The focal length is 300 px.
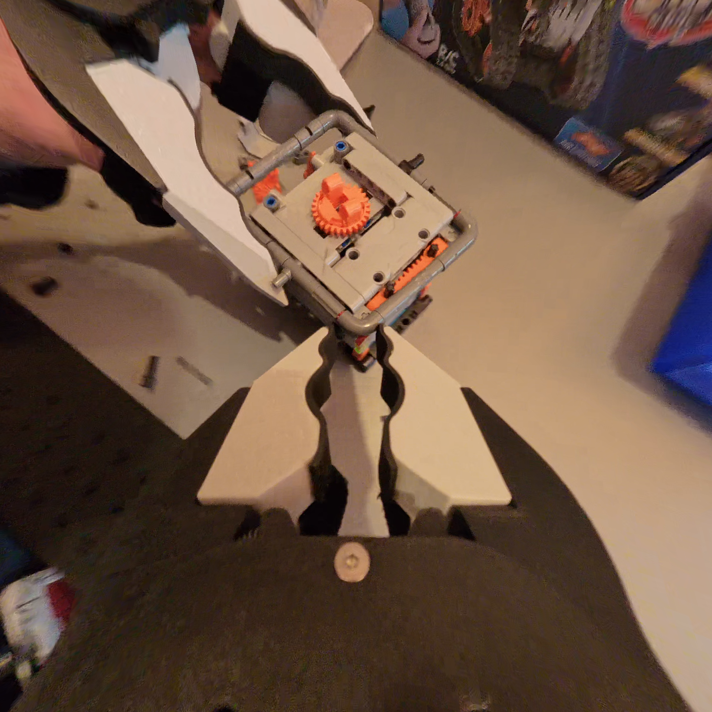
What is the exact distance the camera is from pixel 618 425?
0.749ft

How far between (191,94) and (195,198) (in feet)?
0.22

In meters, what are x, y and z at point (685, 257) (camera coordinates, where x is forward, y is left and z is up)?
(0.266, -0.293, 0.087)

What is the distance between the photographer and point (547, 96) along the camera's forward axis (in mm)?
263

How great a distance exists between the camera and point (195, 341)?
0.770 ft

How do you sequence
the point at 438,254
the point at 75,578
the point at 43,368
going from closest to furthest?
the point at 438,254 → the point at 75,578 → the point at 43,368

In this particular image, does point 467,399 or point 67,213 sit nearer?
point 467,399

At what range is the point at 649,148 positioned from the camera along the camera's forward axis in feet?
0.80

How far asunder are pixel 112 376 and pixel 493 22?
16.57 inches

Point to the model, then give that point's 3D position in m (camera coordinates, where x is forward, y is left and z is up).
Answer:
[385,246], at (0.142, -0.014, 0.052)

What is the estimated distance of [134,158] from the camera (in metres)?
0.11

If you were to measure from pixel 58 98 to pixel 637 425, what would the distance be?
1.199ft

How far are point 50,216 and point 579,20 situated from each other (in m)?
0.44

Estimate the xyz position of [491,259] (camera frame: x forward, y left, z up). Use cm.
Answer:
(25.9, -11.7, 8.4)

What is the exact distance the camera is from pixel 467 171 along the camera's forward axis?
0.28 metres

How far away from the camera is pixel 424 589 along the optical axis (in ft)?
0.15

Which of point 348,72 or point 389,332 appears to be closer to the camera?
point 389,332

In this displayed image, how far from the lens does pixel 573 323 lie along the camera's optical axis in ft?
0.81
